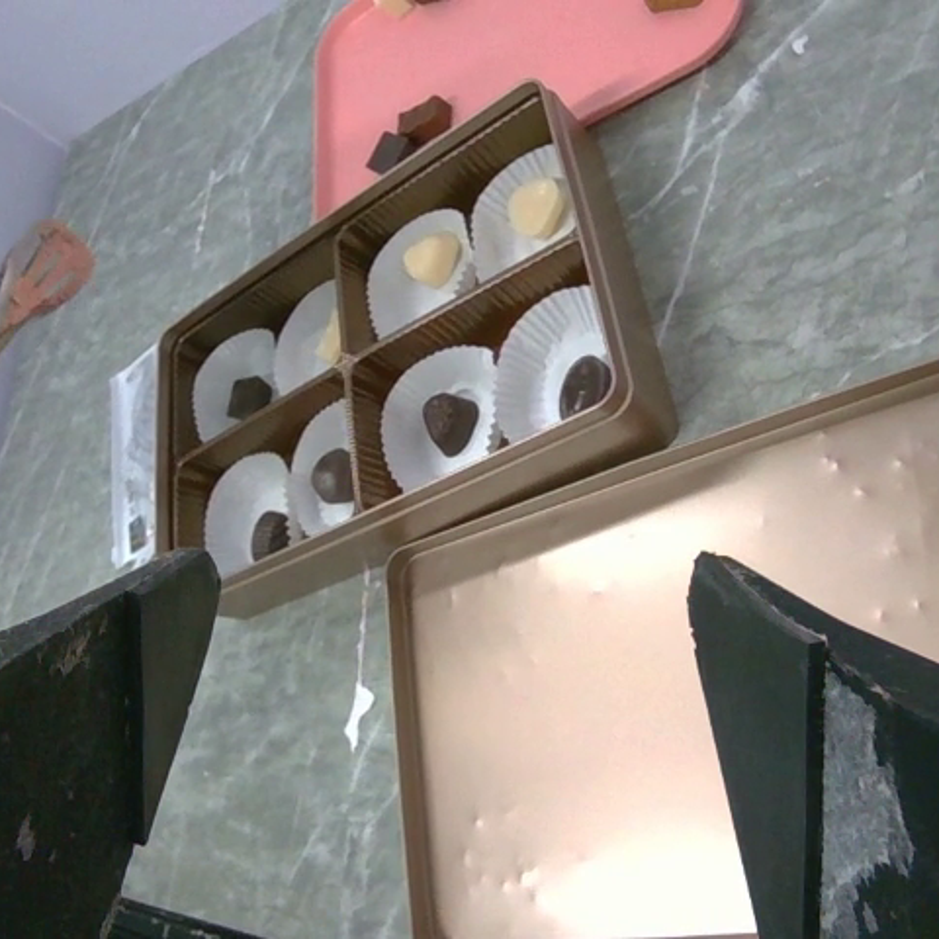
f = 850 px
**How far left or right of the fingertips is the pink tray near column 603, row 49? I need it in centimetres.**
7.4 cm to the right.

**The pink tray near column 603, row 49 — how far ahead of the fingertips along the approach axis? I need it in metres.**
0.417 m.

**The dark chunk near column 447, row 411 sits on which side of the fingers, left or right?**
Left.

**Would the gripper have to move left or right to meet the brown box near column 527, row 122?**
Right.

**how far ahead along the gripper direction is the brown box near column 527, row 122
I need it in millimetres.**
354 mm.

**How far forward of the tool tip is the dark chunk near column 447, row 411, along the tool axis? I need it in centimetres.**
24.5 cm.

